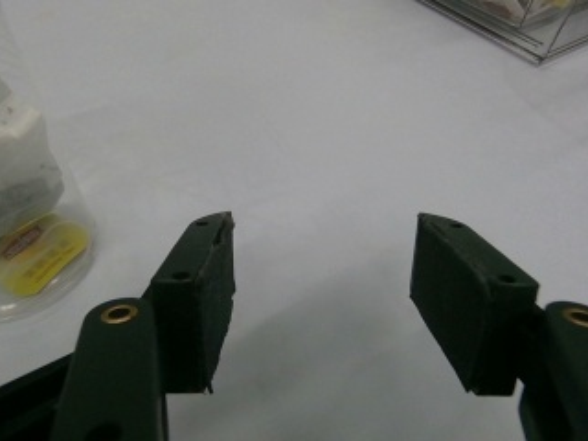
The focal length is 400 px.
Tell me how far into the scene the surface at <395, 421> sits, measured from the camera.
Approx. 10.5 cm
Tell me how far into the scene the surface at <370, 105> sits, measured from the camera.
Approx. 19.1 cm
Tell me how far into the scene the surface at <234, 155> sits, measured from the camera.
Approx. 16.8 cm
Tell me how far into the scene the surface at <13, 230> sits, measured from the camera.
Approx. 11.8 cm
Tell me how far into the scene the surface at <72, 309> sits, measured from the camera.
Approx. 12.2 cm
